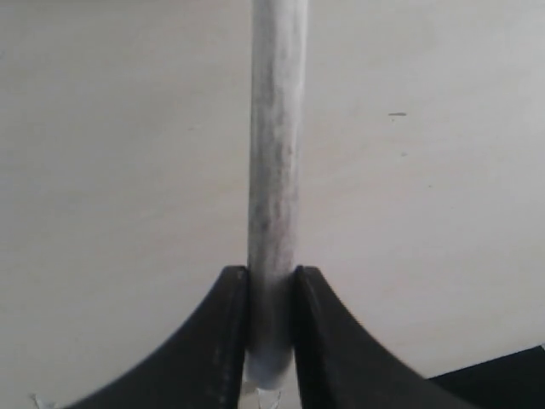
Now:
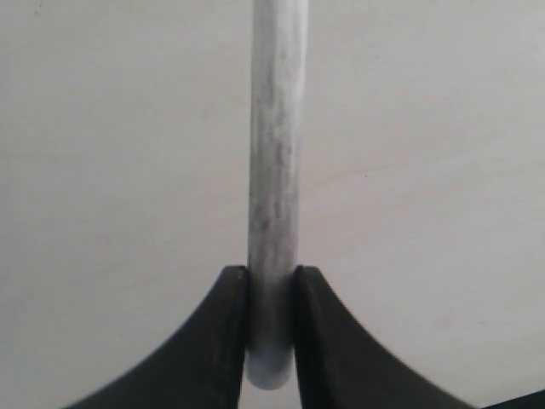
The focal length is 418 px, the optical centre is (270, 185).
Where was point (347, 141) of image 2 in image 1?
[240, 157]
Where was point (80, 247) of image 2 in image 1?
[21, 236]
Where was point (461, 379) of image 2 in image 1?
hidden
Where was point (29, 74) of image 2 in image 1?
out of view
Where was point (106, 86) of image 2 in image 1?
[53, 108]
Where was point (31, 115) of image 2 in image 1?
out of view
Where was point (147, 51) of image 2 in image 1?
[86, 83]
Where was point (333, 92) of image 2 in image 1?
[228, 119]
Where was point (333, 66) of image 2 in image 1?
[228, 100]
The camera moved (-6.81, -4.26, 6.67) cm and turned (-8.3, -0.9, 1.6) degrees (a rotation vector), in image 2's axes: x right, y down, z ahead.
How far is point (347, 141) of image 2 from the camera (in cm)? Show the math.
Same point in image 1: (240, 157)
Lens distortion: small
Without the rotation = (240, 157) rotated by (8.3, 0.9, -1.6) degrees = (244, 96)
Disparity in x = 244 - 347 = -103 px
Pixels from centre = 244 - 270 = -26 px
Depth = (focal length * move right - pixels from centre * move ahead) / disparity = (418 * (-6.81) - (-26) * 6.67) / (-103) = (-2846.58 - (-173.42)) / (-103) = -2673.16 / (-103) = 26.0 cm
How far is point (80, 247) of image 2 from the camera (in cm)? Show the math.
Same point in image 1: (21, 236)
Lens distortion: small
Without the rotation = (21, 236) rotated by (8.3, 0.9, -1.6) degrees = (32, 182)
Disparity in y = 182 - 247 = -65 px
Pixels from centre = 182 - 185 = -3 px
Depth = (focal length * move down - pixels from centre * move ahead) / disparity = (418 * (-4.26) - (-3) * 6.67) / (-65) = (-1780.68 - (-20.01)) / (-65) = -1760.67 / (-65) = 27.1 cm
